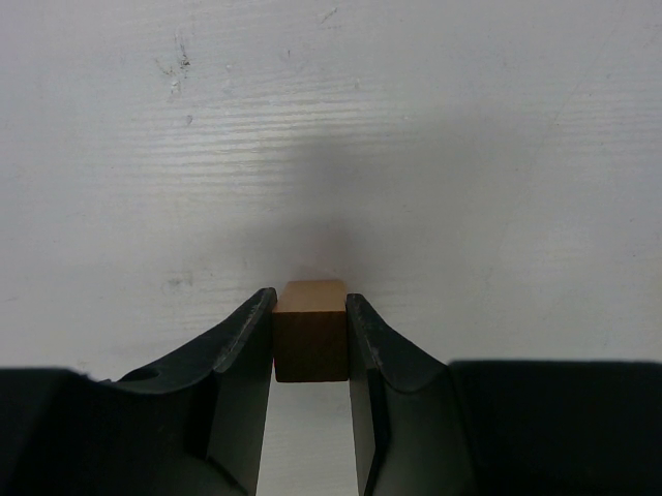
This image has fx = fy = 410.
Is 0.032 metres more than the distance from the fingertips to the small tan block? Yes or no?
Yes.

